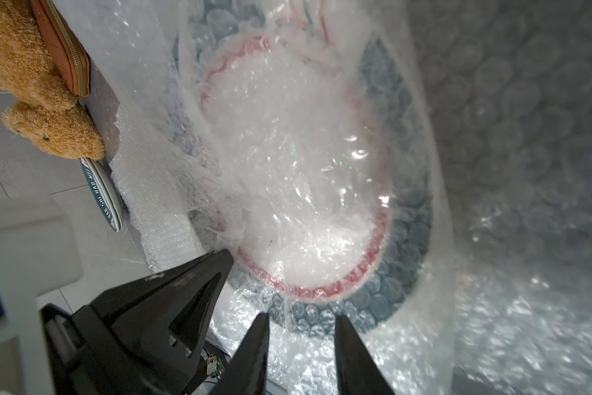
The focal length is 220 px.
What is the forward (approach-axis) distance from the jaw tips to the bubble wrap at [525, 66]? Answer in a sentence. The forward offset of the bubble wrap at [525, 66] from the gripper's fingertips along the gripper's axis is 1.8 cm.
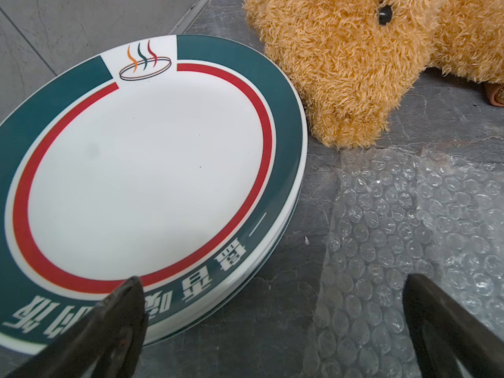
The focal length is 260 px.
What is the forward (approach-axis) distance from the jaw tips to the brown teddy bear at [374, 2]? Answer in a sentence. The forward offset of the brown teddy bear at [374, 2] from the gripper's fingertips along the gripper's axis is 10.9 cm.
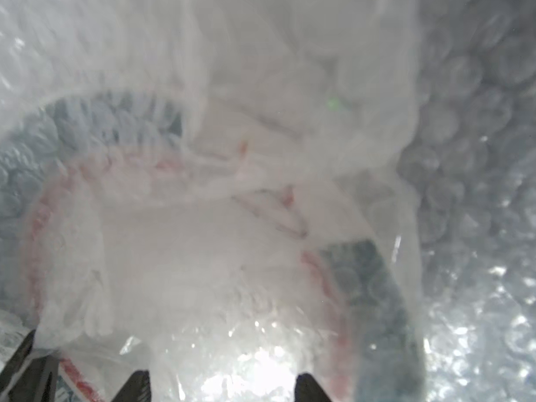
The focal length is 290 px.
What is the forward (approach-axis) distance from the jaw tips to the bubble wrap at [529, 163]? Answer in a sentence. The forward offset of the bubble wrap at [529, 163] from the gripper's fingertips along the gripper's axis is 1.4 cm.
